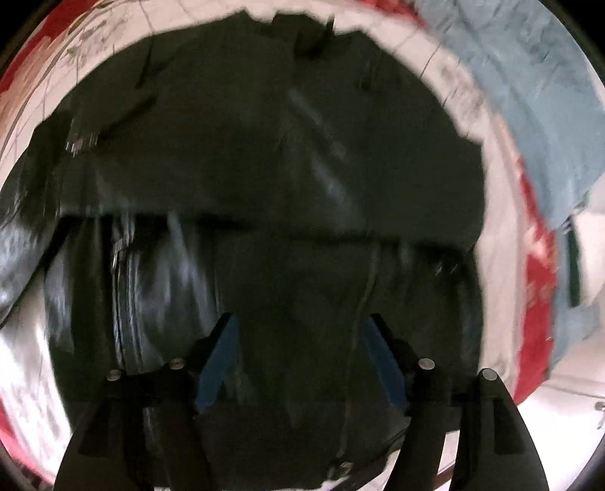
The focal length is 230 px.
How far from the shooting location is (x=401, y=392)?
0.065m

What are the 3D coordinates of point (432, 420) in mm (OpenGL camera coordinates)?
(40, -51, -48)

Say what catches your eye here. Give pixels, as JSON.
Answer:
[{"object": "light blue cloth", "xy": [529, 94]}, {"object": "black leather jacket", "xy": [264, 170]}]

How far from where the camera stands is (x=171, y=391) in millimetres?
60

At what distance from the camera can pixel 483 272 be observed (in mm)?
219

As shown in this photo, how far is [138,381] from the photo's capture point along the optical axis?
0.061m

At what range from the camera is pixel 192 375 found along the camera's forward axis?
7.0 cm

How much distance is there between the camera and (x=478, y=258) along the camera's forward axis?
0.217 m

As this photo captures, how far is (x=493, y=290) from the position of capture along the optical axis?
226 millimetres

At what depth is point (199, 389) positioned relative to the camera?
66 millimetres
